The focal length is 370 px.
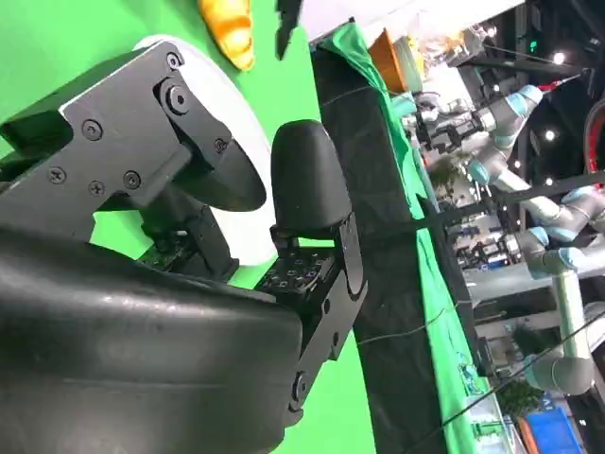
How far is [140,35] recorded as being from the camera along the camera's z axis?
0.316m

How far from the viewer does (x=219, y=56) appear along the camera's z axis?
433mm

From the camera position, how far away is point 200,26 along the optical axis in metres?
0.410

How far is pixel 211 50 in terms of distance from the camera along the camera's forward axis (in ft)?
1.367

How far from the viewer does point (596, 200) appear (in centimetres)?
132.2

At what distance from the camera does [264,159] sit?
16.22 inches

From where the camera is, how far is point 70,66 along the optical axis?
0.795 feet

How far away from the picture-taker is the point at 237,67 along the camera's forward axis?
45.9cm

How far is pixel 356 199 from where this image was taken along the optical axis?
983 mm
